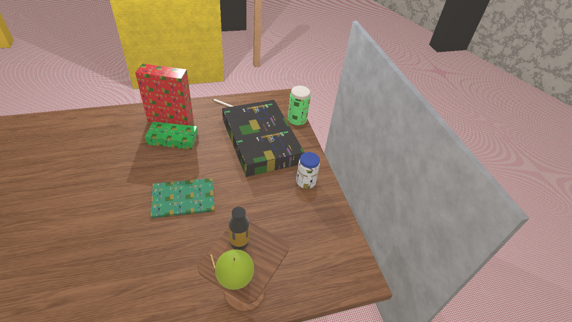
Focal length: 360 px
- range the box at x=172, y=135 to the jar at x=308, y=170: 0.5 m
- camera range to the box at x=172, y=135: 1.3 m
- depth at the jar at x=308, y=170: 1.2 m
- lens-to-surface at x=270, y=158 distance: 1.2 m
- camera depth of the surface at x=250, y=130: 1.3 m
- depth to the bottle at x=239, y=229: 0.8 m
